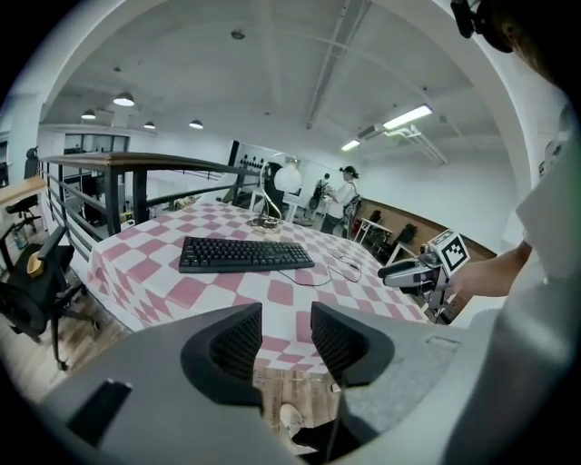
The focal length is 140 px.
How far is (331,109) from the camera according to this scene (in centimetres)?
323.7

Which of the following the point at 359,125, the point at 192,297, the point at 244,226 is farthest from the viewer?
the point at 359,125

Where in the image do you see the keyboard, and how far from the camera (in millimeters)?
[243, 254], 427 millimeters

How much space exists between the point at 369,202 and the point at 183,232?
5.692 metres

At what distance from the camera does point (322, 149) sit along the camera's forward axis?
5.397 meters

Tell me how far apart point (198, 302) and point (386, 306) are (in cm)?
59.2

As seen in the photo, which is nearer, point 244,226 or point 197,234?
point 197,234

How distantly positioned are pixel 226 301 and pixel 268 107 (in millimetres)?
6538

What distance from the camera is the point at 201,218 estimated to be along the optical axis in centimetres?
62.1

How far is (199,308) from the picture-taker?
0.242 meters

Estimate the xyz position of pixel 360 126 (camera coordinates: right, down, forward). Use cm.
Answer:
(228.0, -344.0, 348.8)

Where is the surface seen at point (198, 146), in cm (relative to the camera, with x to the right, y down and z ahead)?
(-450.3, -431.1, 543.0)

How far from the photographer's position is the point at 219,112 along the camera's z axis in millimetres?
4356

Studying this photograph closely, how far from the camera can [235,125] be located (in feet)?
16.011

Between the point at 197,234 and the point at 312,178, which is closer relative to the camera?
the point at 197,234

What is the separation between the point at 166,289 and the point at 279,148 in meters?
6.518

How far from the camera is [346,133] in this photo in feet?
14.302

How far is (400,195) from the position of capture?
3399 millimetres
